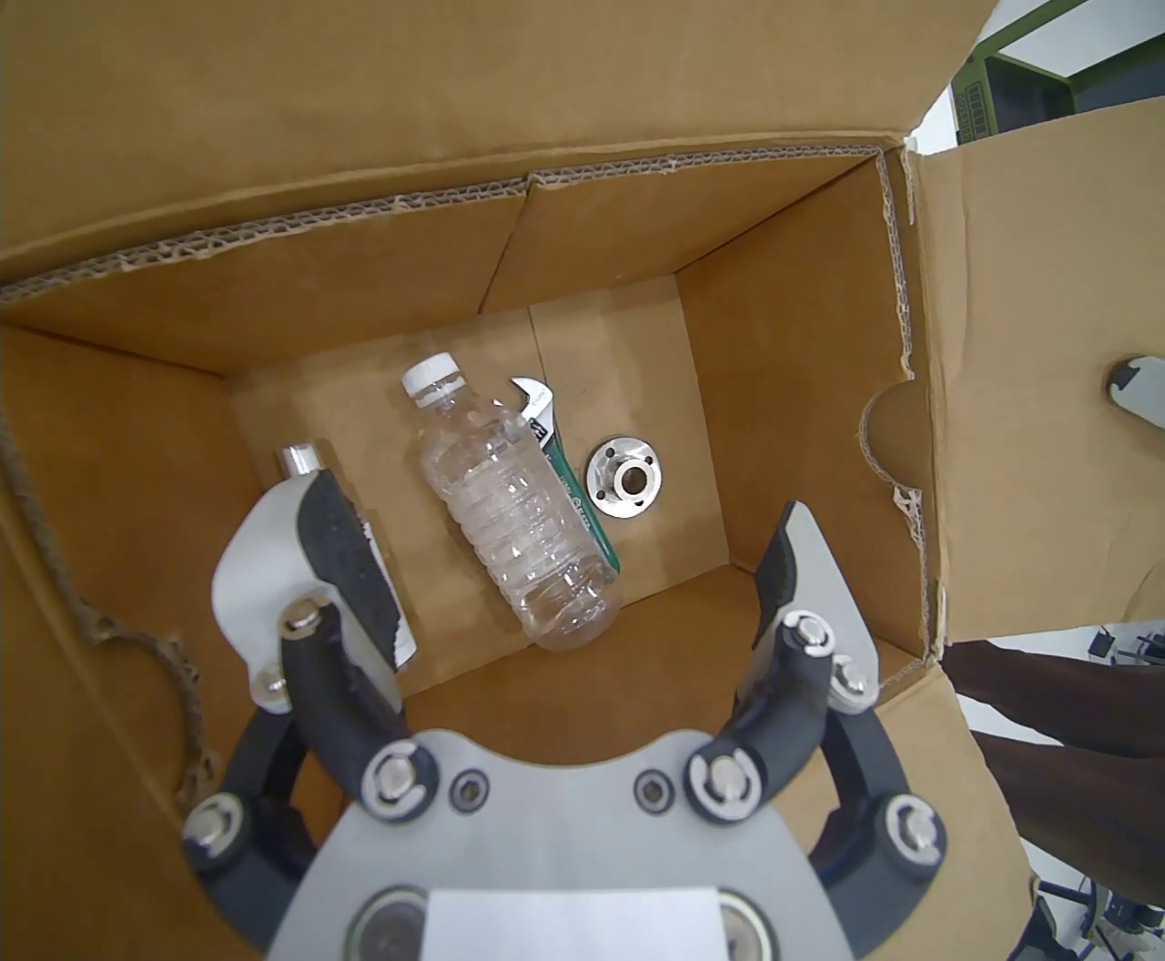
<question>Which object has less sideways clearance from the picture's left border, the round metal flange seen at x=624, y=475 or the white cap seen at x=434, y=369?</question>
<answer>the white cap</answer>
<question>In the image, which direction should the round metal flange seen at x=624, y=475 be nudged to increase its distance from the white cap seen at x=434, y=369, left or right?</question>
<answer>right</answer>
